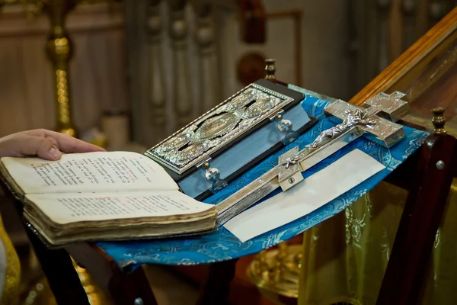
**how long the embossed silver plaque in real life
Report lengths in feet. Tell me briefly.**
The length of the embossed silver plaque is about 0.7 ft.

**How far from the camera would you say the silver crucifix is? Report lengths in feet. Tell me briefly.**
Measured from the camera, the silver crucifix is 5.0 ft away.

**What's the real length of the yellowed page @ (x=116, y=206), longest dimension? Report lengths in feet. Tell me briefly.**
At full length, the yellowed page @ (x=116, y=206) measures close to 0.8 ft.

